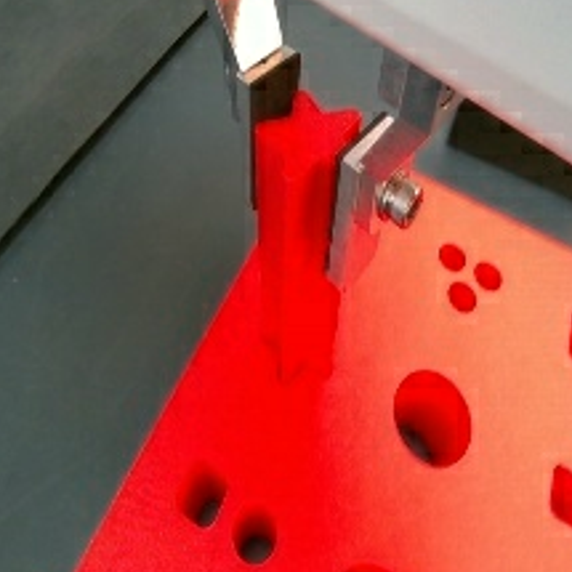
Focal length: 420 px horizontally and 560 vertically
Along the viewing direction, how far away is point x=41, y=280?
27.1cm.
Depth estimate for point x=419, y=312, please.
21.3cm.
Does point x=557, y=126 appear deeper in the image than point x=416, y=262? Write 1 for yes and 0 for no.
0
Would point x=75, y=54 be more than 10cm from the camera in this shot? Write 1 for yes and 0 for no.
1
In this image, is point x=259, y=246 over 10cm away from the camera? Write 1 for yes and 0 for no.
1
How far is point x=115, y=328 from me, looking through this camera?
25.7cm.
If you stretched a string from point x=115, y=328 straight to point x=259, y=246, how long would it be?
14.8cm.
